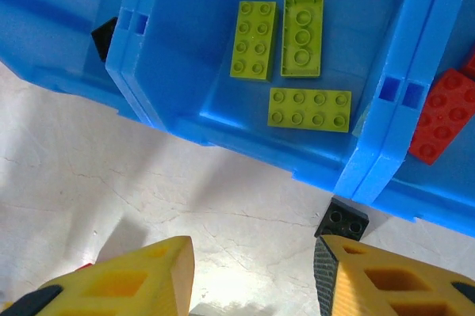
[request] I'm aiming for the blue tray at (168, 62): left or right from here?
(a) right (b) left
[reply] (b) left
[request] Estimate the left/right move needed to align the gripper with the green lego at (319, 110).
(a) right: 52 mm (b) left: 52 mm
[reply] (a) right: 52 mm
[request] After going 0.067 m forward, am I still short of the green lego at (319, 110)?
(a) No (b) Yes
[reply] (b) Yes
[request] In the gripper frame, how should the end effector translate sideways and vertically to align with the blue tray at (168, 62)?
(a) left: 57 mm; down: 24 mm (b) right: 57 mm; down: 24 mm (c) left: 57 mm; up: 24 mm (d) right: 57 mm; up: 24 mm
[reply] (c) left: 57 mm; up: 24 mm
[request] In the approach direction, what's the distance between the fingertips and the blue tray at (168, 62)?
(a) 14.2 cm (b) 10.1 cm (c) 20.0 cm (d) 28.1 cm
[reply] (a) 14.2 cm
